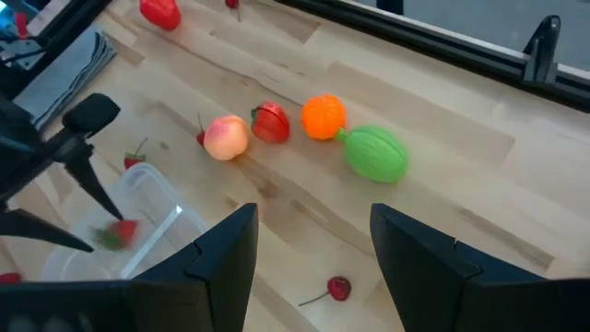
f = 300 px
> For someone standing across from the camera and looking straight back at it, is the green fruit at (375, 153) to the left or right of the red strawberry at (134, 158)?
Left
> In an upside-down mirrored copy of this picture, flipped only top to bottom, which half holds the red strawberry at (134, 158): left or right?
Left
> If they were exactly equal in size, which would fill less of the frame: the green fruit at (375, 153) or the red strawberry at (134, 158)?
The red strawberry
